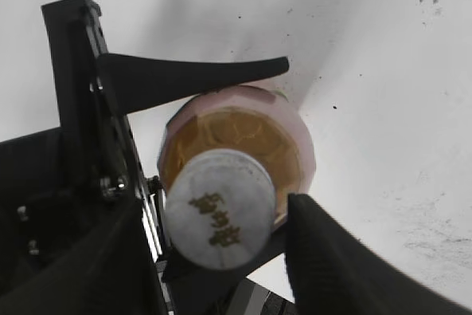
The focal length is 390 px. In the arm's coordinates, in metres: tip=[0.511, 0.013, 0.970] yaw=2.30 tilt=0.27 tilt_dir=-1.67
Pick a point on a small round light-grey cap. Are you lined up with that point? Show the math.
Small round light-grey cap: at (219, 206)
Spot straight below the gripper: (256, 122)
Error right in the image ~ 0.006 m, after correcting for the viewing angle (in raw pixels, the point is left of the landing spot)
Error up in the image ~ 0.019 m, after correcting for the viewing angle (in raw pixels, the point is below the landing spot)
Image right, in the arm's axes = (cos(yaw), sin(yaw)) = (cos(2.30), sin(2.30)) = (-0.666, 0.746)
Image up, in the arm's axes = (-sin(yaw), cos(yaw)) = (-0.746, -0.666)
Move = error right * image right + error up * image up = 0.006 * (-0.666, 0.746) + 0.019 * (-0.746, -0.666) = (-0.018, -0.008) m
New position = tip + move = (0.511, 0.013) + (-0.018, -0.008) = (0.493, 0.005) m
Distance to move = sqrt((-0.018)**2 + (-0.008)**2) = 0.01970 m
Lined up (within 0.02 m)? 0.01970 < 0.02, so yes
